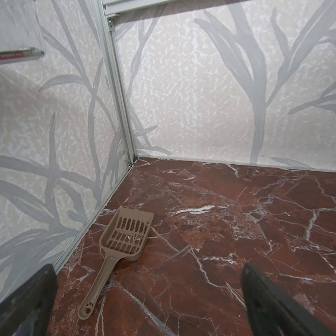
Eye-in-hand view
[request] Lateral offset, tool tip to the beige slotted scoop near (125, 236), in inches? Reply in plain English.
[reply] 1.8 in left to line up with the beige slotted scoop near (125, 236).
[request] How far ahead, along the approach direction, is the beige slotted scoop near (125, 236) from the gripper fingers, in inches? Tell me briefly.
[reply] Approximately 9.1 in.
